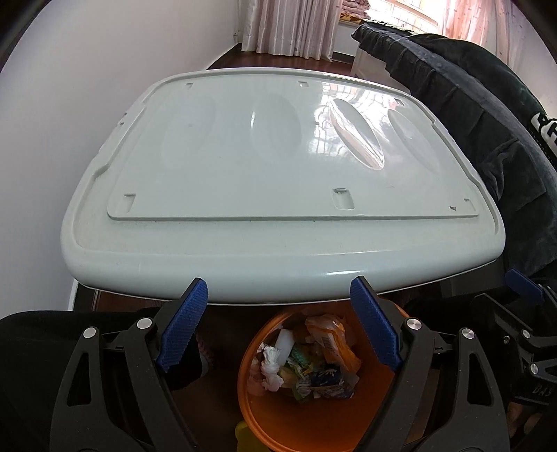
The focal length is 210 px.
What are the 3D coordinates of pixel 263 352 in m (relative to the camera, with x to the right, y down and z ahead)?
(-0.033, 0.241, 0.356)

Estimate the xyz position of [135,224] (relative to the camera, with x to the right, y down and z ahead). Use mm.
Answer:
(-140, -1, 173)

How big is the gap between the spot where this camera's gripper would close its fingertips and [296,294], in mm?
37

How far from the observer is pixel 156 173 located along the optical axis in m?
0.208

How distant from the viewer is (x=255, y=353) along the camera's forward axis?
0.201 m

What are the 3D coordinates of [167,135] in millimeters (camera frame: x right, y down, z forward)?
(-153, -124, 245)

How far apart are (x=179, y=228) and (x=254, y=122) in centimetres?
17.8

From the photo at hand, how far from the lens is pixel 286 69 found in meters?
0.376

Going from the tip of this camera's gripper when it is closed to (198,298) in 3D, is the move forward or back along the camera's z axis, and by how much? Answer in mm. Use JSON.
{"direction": "back", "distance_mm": 31}

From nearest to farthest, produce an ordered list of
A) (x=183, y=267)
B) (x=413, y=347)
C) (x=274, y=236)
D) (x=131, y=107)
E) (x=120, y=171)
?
(x=413, y=347) < (x=183, y=267) < (x=274, y=236) < (x=120, y=171) < (x=131, y=107)

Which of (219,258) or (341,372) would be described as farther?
(341,372)

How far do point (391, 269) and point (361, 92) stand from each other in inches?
15.04

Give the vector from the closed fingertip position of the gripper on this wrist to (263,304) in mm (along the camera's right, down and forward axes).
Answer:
(-13, 28, 32)

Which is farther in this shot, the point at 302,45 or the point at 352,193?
the point at 302,45

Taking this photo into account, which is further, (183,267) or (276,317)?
(276,317)

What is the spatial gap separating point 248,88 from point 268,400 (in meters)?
0.587

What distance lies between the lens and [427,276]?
17.5cm

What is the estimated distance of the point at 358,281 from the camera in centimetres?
10.3

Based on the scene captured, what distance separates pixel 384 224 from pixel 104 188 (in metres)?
0.321

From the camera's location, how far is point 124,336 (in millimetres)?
58

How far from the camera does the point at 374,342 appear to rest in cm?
7.6

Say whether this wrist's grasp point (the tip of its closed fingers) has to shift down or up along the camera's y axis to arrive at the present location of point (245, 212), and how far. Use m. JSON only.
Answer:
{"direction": "up", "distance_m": 0.047}

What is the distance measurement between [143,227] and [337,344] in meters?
0.333

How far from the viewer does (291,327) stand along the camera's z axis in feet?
1.304

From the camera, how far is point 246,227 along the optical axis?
0.183 m

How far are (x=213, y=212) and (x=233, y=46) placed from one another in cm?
195.5

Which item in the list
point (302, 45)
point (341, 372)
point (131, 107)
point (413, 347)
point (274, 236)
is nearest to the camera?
point (413, 347)
